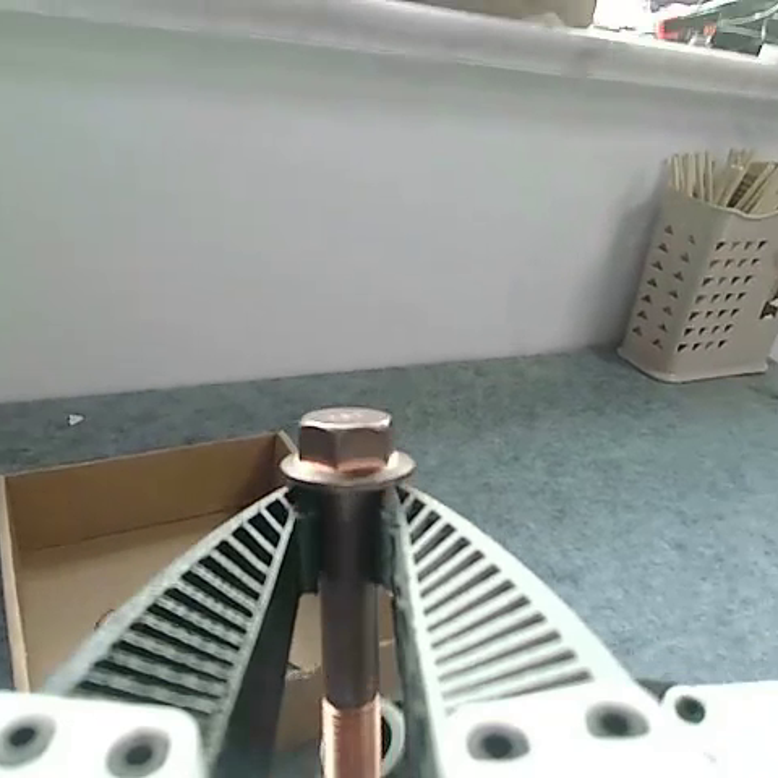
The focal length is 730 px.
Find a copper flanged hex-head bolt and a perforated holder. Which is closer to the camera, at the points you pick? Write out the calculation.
Copper flanged hex-head bolt: at (347, 462), depth ~ 11.9 cm
Perforated holder: at (726, 271), depth ~ 67.5 cm
Comparison: 11.9 < 67.5
Answer: copper flanged hex-head bolt
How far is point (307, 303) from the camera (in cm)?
57.3
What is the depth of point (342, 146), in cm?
52.3
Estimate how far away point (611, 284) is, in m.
0.717
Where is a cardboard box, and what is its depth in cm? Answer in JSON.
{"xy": [88, 530], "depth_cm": 39.2}
